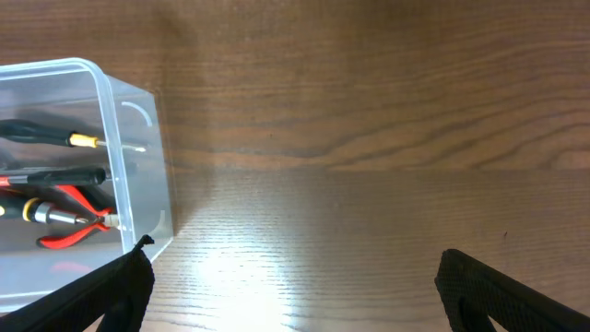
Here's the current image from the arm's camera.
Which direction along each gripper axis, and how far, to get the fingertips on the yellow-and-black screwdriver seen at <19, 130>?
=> 28.5 cm left; 2.5 cm down; 22.2 cm forward
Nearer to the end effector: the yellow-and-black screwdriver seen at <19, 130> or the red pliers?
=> The red pliers
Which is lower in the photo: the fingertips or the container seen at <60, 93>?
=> The fingertips
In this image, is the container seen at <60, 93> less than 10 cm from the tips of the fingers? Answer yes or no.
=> No
